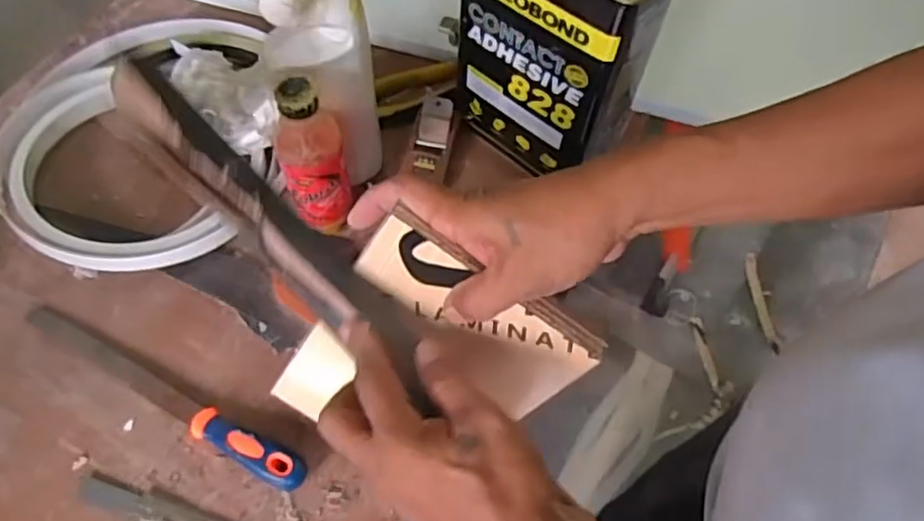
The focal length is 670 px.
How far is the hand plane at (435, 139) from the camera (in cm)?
68.3
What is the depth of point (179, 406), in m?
0.55
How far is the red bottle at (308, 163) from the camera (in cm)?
58.2
